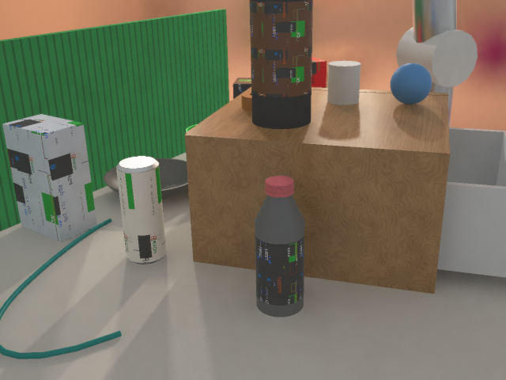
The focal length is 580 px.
Operator: How far back from the lens is the bottle at (279, 250), in mm? Tell me briefly.
Robot: Looks like 615 millimeters.
Operator: Along the viewing direction, how far away is the can at (141, 209), in mm? Tell me briefly.
Robot: Its depth is about 731 millimeters.
Operator: What is the direct line distance between the cylinder at (343, 82) and the point at (234, 245), in mm? Tell me briefly.
Robot: 278 millimeters or so.
Operator: Tell me the distance from the camera to the cylinder at (343, 82). I need it in mm. Tell me briefly.
Robot: It's about 817 millimeters away.
Operator: Report the depth value at the ball at (410, 83). I need it in mm. Tell me briefly.
Robot: The ball at (410, 83) sits about 789 millimeters away.
Operator: camera to the point at (266, 267) distance pls
I need it in mm. Tell me briefly.
Robot: 628 millimeters, roughly.
